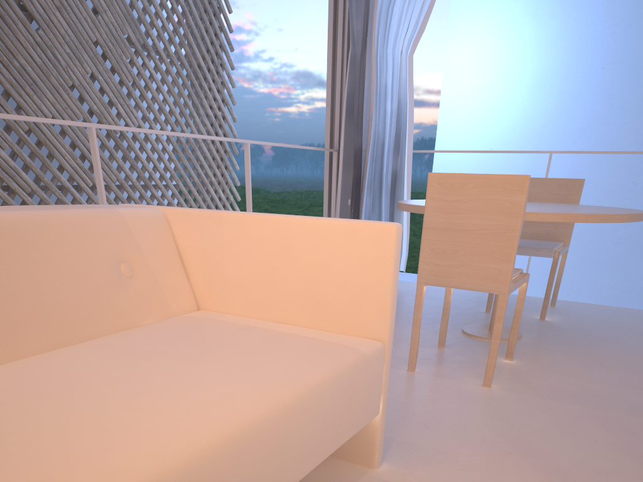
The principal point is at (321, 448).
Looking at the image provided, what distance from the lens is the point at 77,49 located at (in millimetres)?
2728

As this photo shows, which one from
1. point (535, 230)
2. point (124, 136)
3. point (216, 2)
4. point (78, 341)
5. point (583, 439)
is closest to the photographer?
point (78, 341)

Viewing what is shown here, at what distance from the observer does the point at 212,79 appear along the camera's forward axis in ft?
12.7

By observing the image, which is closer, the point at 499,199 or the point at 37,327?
the point at 37,327

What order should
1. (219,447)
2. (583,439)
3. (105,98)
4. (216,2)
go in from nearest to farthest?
(219,447)
(583,439)
(216,2)
(105,98)

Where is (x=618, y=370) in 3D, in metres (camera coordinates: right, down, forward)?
(0.72, -0.19, 1.24)

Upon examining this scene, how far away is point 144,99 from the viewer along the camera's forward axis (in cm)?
322

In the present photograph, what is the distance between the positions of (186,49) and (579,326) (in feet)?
11.1

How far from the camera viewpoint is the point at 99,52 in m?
4.02

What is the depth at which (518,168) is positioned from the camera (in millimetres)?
7046

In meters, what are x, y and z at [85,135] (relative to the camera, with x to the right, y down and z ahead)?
(-1.31, -1.74, 2.87)

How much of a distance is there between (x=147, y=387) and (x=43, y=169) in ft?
9.77

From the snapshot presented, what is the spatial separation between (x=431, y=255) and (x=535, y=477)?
534mm

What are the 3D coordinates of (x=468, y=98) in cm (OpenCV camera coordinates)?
(199, -476, 701)

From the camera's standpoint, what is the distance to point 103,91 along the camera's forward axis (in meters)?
2.98

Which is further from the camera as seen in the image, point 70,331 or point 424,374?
point 424,374

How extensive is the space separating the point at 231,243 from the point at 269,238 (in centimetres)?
7

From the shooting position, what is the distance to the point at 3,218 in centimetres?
59

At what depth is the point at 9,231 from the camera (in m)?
0.60

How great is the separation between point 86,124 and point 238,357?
906 millimetres

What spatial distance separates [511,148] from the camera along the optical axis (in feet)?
22.9

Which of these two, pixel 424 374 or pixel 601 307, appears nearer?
pixel 424 374

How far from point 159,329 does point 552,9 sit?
26.7 ft
